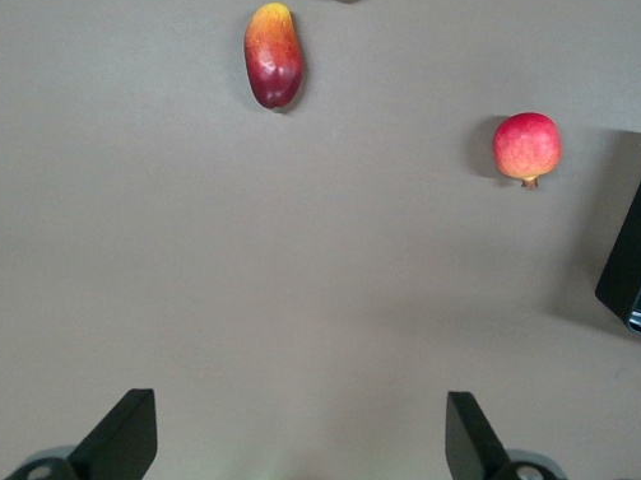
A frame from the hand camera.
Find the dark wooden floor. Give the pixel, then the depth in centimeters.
Can't see any dark wooden floor.
